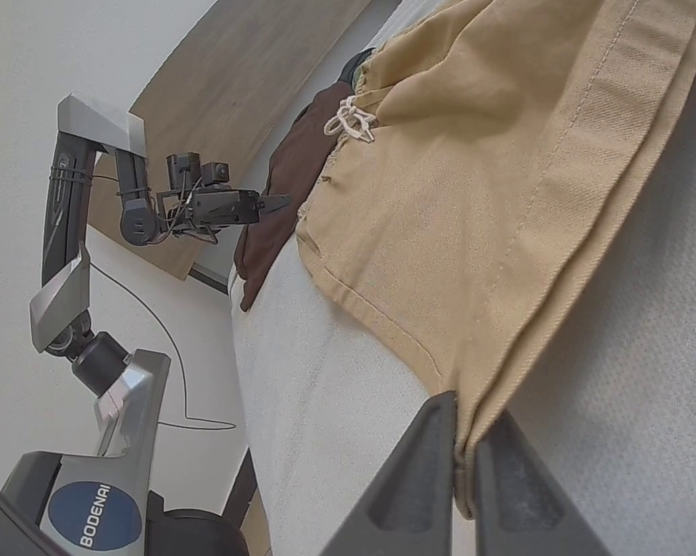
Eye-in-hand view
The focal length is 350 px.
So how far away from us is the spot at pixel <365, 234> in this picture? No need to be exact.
About 24 centimetres
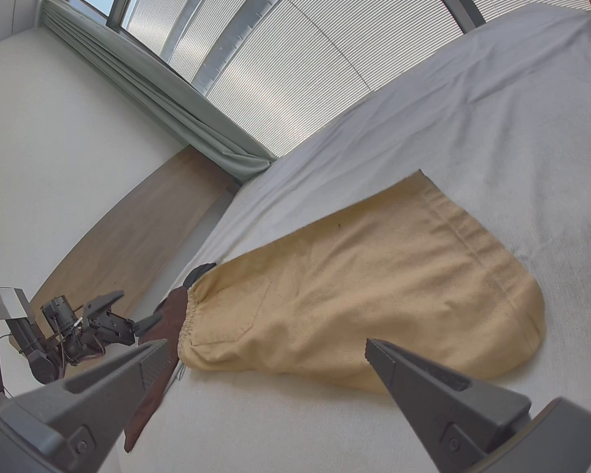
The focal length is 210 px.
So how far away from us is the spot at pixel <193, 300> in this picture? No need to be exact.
About 40 centimetres
